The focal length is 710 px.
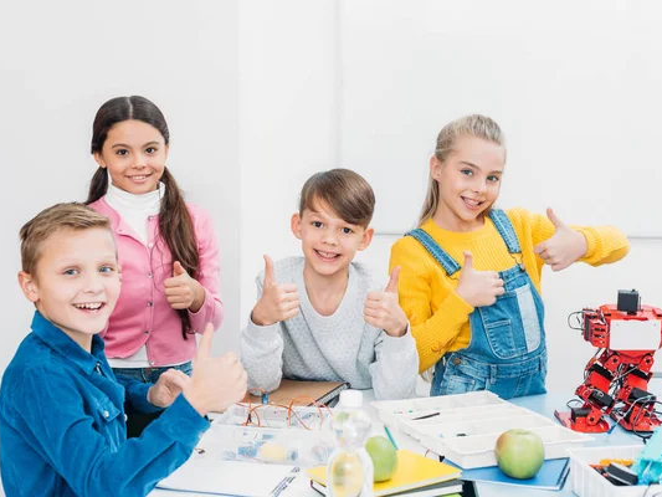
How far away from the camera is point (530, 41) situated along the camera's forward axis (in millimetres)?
2927

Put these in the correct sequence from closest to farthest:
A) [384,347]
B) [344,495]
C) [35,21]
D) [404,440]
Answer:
[344,495]
[404,440]
[384,347]
[35,21]

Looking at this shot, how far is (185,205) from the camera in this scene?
2127 mm

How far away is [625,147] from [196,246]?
1.81 meters

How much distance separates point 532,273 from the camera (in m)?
2.21

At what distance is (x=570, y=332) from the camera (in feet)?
9.83

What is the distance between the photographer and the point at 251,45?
2.58 m

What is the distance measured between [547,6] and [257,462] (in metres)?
2.29

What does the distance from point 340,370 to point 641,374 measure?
29.9 inches

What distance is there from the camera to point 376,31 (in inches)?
120

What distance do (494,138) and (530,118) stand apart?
894 millimetres

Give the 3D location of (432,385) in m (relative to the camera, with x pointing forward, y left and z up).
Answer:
(2.18, -0.31, -0.42)

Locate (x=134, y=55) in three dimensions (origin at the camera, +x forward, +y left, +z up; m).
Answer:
(2.52, 0.69, 0.68)

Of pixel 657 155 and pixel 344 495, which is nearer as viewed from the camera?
pixel 344 495

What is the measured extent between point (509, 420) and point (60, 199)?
1.79m

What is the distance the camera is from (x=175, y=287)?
192 centimetres

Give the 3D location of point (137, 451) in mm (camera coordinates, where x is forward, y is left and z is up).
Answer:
(1131, 307, -322)

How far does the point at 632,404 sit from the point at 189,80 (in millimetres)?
1764

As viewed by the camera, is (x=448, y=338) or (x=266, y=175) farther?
(x=266, y=175)

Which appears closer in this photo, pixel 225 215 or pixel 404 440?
pixel 404 440

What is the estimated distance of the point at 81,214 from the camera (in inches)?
53.9

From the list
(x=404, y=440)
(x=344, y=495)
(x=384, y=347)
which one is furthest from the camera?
(x=384, y=347)

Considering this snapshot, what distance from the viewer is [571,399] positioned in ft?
6.08
